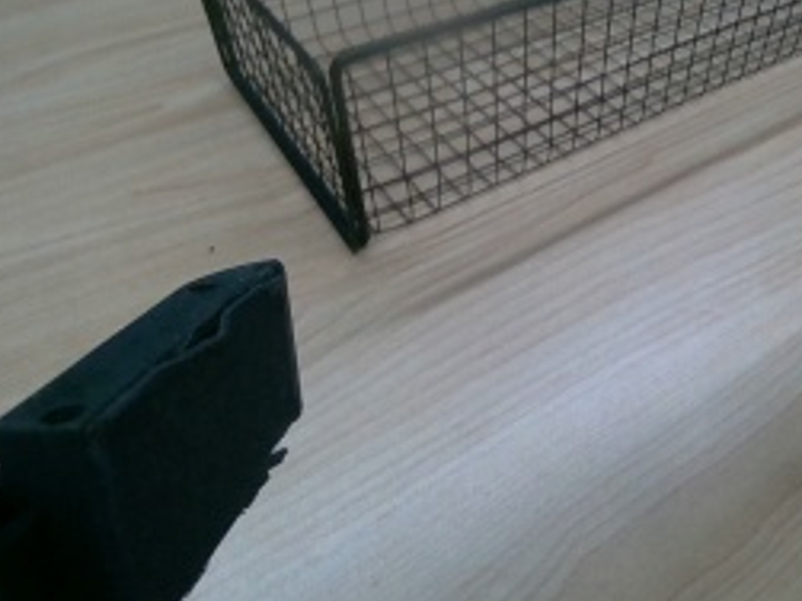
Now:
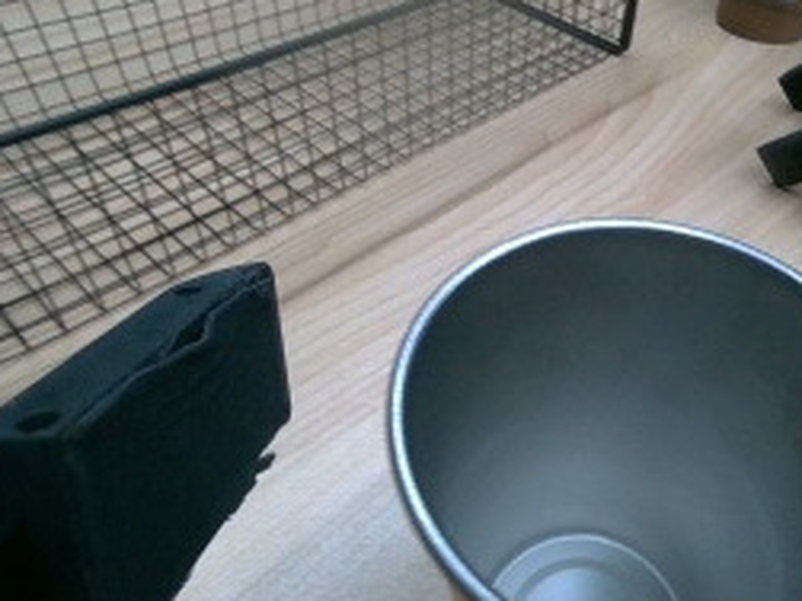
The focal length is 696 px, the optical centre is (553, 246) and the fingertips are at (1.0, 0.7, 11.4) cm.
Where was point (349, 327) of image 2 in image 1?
[686, 239]
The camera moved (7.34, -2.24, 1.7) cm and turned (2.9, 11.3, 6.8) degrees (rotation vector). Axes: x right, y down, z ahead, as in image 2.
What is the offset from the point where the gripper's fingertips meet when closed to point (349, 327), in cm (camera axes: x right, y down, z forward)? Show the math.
Same point in image 1: (686, 239)
Lens distortion: small
Without the rotation = (686, 239) rotated by (-2.9, -11.3, -6.8) degrees = (548, 267)
Parallax in x = 548 - 349 = 199 px
Pixels from centre = 548 - 553 = -5 px
Depth = (focal length * move right - pixels from centre * move ahead) / parallax = (696 * 7.34 - (-5) * 1.7) / 199 = (5108.64 - (-8.5)) / 199 = 5117.14 / 199 = 25.7 cm
Right of the camera = (x - centre x) * depth / focal length = (349 - 553) * 25.7 / 696 = -7.5 cm
Down from the camera = (y - centre y) * depth / focal length = (327 - 246) * 25.7 / 696 = 3.0 cm
From the fingertips = (right, down, depth) - fingertips = (-7.5, 3.0, 25.7) - (1.0, 0.7, 11.4) = (-8.5, 2.3, 14.3) cm
Would closing now pinch that exact spot? no
